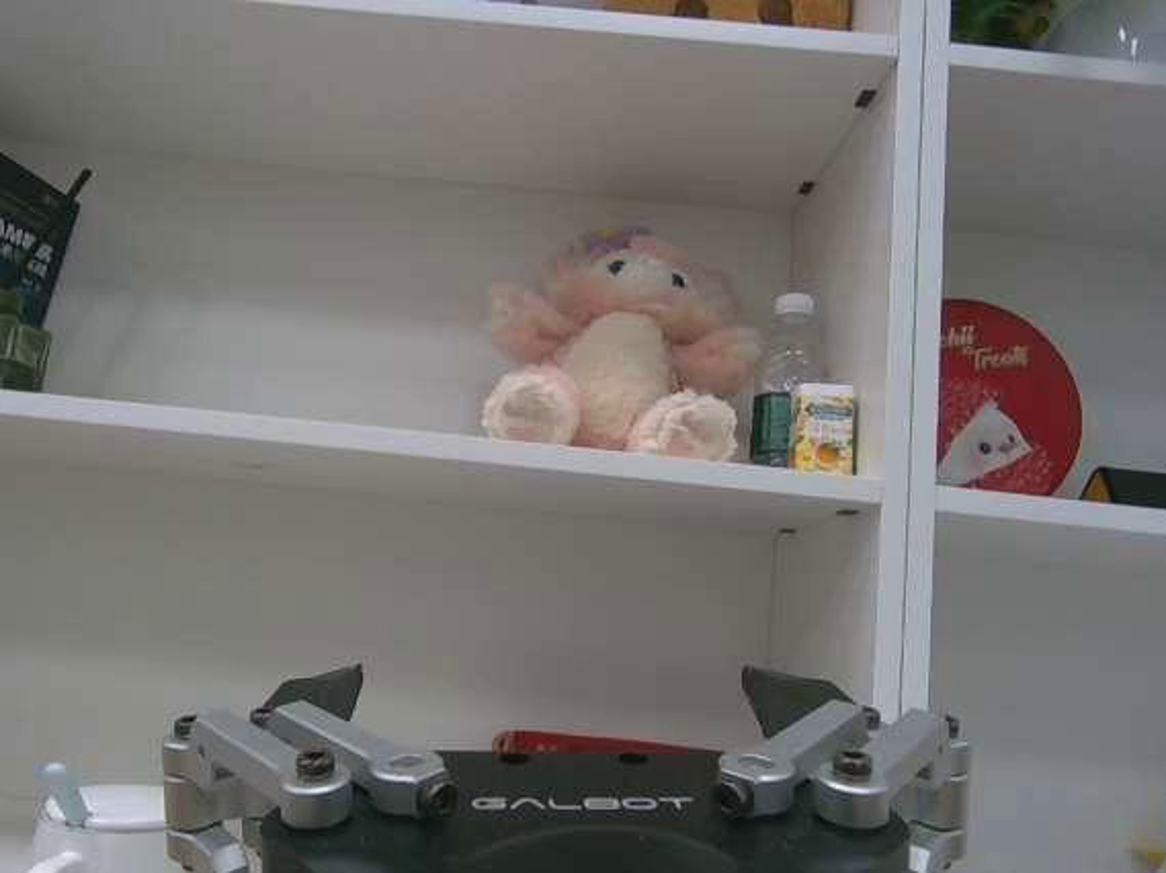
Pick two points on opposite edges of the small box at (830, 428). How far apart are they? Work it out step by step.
Real size ≈ 4.7 cm
Edges: (791, 426), (855, 430)
Size in the image = √((855 - 791)² + (430 - 426)²) = 64 px
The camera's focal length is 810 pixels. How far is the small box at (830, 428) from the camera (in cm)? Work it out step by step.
Depth = focal length · real size / size in the image = 810 · 4.7 / 64 = 59.5 cm
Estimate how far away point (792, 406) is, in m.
0.649
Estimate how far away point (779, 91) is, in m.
0.658
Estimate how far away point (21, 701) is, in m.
0.777
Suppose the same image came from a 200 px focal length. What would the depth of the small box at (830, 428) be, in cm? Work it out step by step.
Depth = focal length · real size / size in the image = 200 · 4.7 / 64 = 14.7 cm
